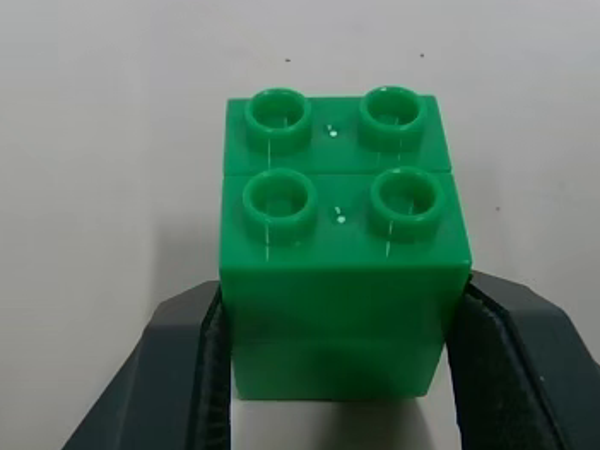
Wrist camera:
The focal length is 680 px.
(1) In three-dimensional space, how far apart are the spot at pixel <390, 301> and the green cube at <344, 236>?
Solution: Looks like 1.1 centimetres.
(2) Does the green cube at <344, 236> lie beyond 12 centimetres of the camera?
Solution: nope
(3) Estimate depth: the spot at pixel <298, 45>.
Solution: I'd estimate 17.4 centimetres.
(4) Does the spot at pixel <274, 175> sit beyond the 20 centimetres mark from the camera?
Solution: nope
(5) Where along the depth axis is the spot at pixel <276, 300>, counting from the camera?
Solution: The spot at pixel <276, 300> sits about 9.1 centimetres away.
